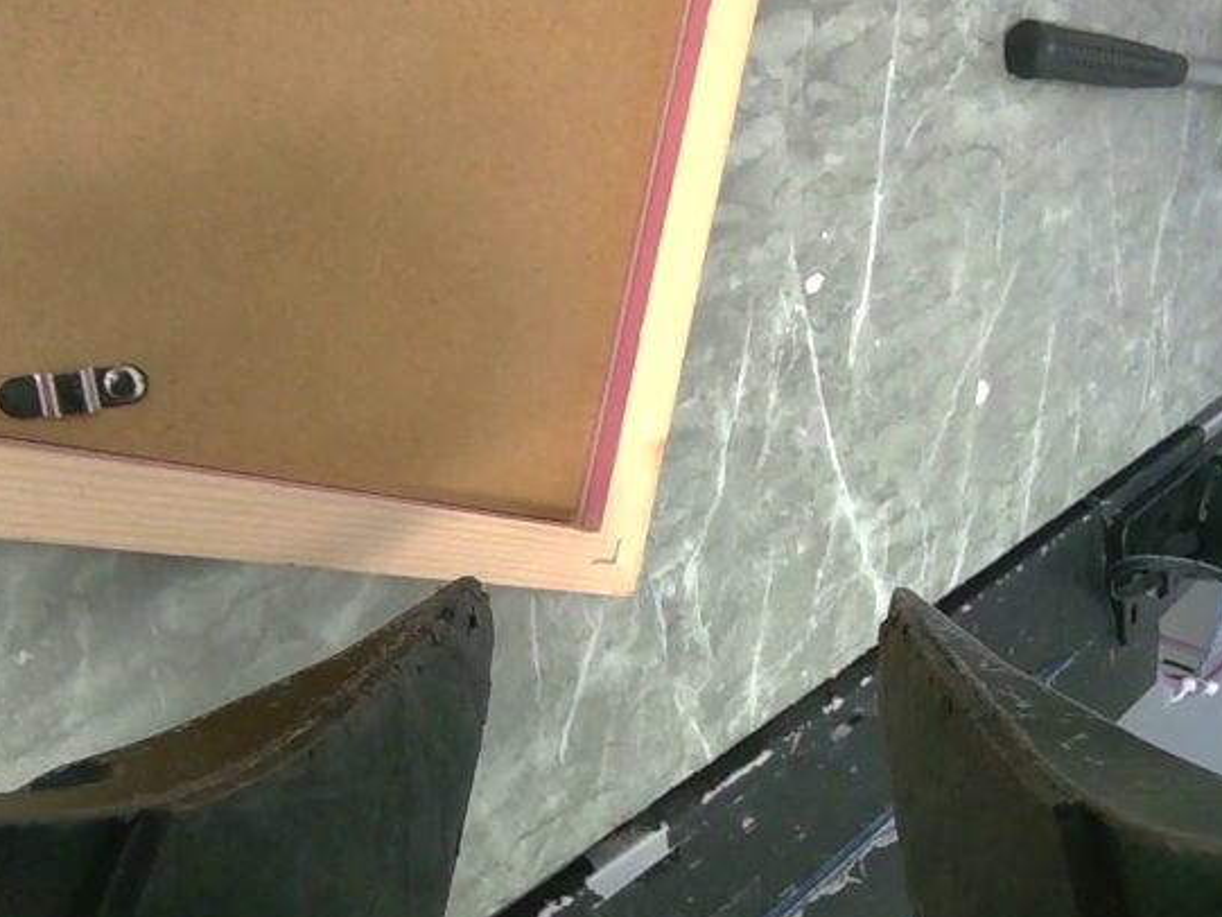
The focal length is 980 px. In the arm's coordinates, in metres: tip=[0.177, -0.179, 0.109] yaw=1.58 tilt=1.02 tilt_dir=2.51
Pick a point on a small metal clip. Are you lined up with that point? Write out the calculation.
Small metal clip: at (39, 396)
Spot straight below the gripper: (430, 531)
Offset right in the picture ≈ -0.067 m
Offset up in the picture ≈ 0.030 m
Picture right, in the arm's axes = (cos(yaw), sin(yaw)) = (cos(1.58), sin(1.58)) = (-0.009, 1.000)
Picture up, in the arm's axes = (-sin(yaw), cos(yaw)) = (-1.000, -0.009)
Move = offset right × picture right + offset up × picture up = -0.067 × (-0.009, 1.000) + 0.030 × (-1.000, -0.009) = (-0.029, -0.067) m
New position = tip + move = (0.177, -0.179) + (-0.029, -0.067) = (0.148, -0.246) m
Distance to move = √((-0.029)² + (-0.067)²) = 0.073 m
Lined up (within 0.02 m)? 0.073 ≥ 0.02, so no
